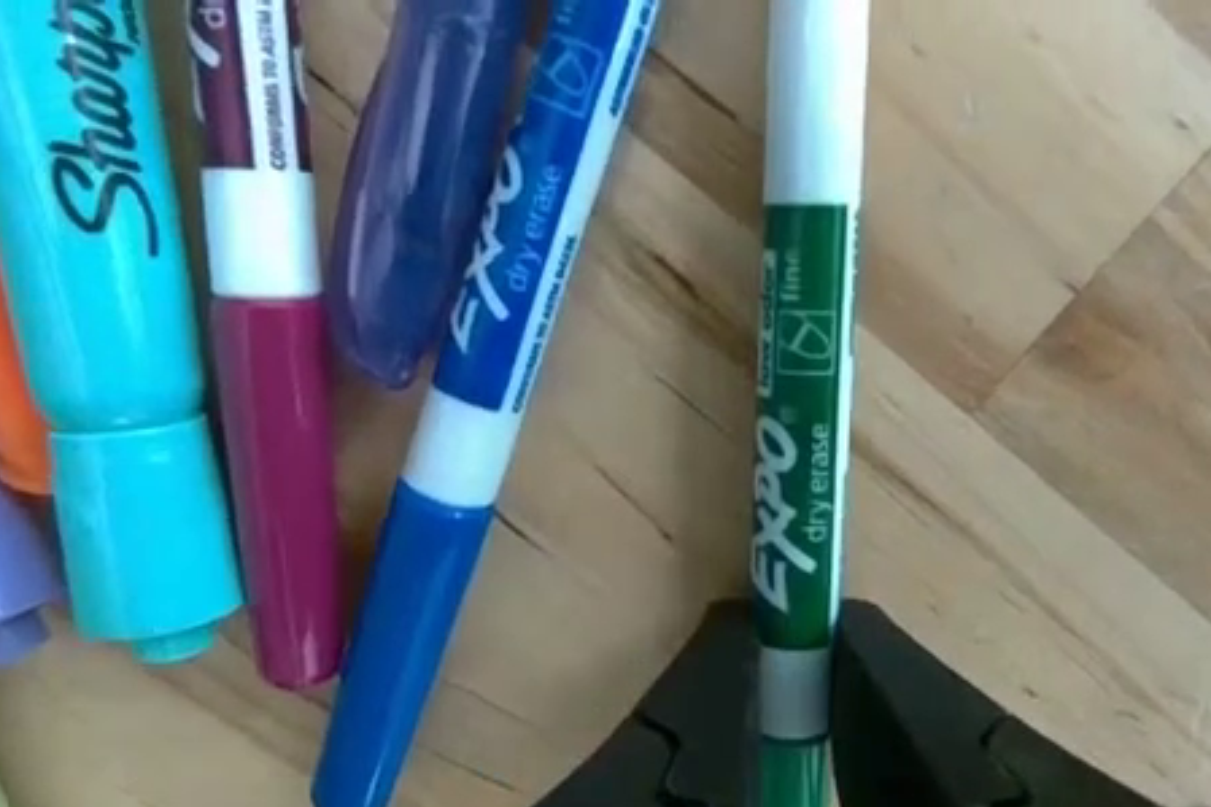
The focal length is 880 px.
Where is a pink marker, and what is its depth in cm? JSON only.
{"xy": [246, 44], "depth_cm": 8.6}
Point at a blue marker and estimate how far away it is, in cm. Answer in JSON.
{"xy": [384, 643], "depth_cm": 10.3}
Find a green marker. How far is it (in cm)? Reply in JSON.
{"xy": [815, 120], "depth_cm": 8.5}
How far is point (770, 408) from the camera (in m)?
0.09
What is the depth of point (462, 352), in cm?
9.3
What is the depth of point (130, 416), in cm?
9.2
